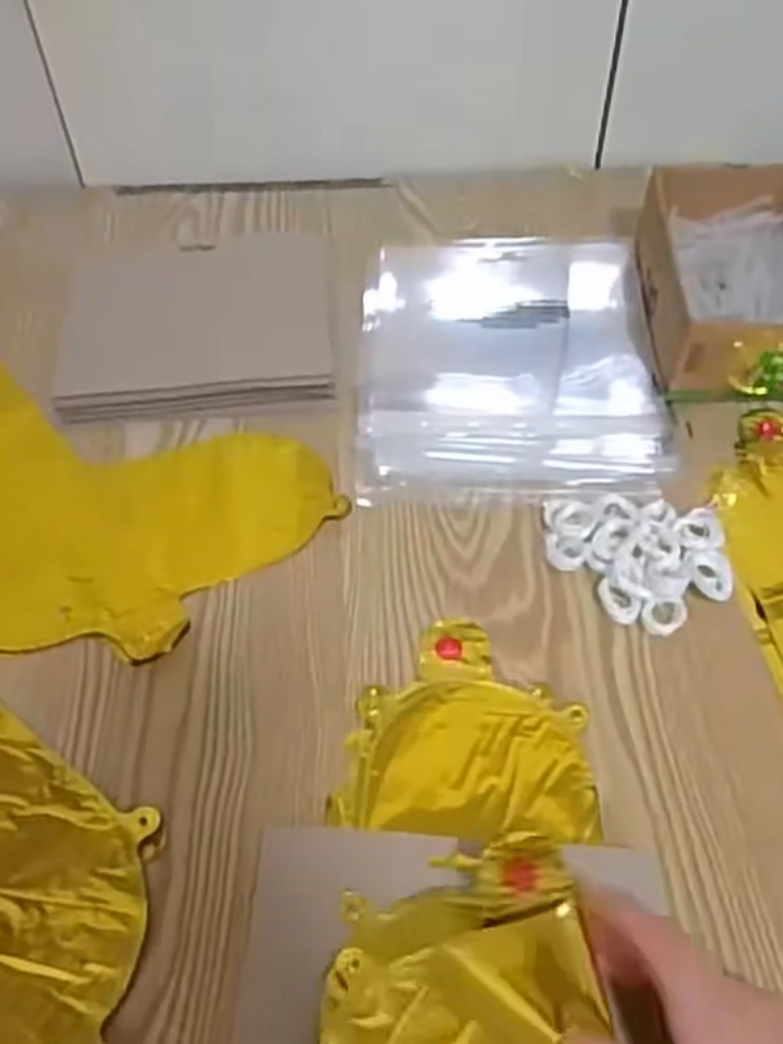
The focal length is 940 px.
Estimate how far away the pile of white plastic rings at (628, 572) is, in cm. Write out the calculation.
Opposite edges: (549, 562), (730, 562)
Physical span ≈ 10.8 cm
Span in the image = 730 - 549 = 181 px
Distance = focal length × physical span / span in the image = 940 × 10.8 / 181 = 56.1 cm
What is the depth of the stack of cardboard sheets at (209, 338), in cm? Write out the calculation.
Opposite edges: (59, 338), (330, 315)
Physical span ≈ 20.0 cm
Span in the image = √((330 - 59)² + (338 - 315)²) = 272 px
Distance = focal length × physical span / span in the image = 940 × 20.0 / 272 = 69.1 cm
